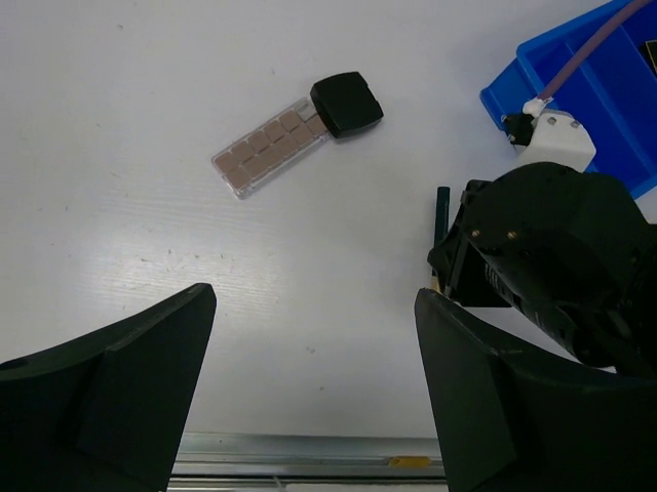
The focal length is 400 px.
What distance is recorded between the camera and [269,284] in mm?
413

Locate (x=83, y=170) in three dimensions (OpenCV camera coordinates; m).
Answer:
(-0.246, -0.080, 0.402)

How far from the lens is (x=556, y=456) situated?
0.06 m

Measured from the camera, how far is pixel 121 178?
1.333 ft

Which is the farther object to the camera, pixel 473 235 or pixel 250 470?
pixel 250 470

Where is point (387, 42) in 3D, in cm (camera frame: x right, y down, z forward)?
(7.1, -25.0, 48.2)

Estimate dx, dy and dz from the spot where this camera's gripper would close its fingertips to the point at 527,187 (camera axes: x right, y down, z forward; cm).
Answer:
(10.4, -4.7, 4.7)

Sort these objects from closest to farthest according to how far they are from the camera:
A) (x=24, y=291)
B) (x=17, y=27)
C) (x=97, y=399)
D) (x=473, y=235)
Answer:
(x=97, y=399), (x=473, y=235), (x=24, y=291), (x=17, y=27)

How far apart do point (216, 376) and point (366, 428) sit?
0.16 meters

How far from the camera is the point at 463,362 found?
97 mm

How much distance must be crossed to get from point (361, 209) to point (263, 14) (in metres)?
0.25

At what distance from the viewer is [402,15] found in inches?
19.36

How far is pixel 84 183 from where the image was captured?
0.40 metres

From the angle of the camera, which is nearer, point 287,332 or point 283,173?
point 287,332

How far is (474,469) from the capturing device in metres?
0.09

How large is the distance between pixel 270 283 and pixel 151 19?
0.32 meters

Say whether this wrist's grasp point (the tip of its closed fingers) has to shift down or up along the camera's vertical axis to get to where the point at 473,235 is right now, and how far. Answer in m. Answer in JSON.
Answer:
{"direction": "up", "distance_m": 0.024}

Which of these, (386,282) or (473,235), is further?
(386,282)

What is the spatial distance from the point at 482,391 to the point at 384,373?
0.35m

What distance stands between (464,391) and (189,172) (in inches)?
15.15

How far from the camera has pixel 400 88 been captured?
1.557 feet

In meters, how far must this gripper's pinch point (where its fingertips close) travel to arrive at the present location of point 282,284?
0.27

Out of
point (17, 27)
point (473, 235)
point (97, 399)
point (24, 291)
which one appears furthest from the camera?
point (17, 27)

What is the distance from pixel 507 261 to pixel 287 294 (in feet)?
0.83

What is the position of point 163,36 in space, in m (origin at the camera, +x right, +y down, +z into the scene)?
(-0.181, -0.234, 0.438)

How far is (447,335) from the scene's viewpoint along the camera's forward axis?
11.0cm

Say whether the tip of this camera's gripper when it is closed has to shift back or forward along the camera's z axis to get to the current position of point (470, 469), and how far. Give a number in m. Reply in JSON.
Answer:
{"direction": "back", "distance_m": 0.058}
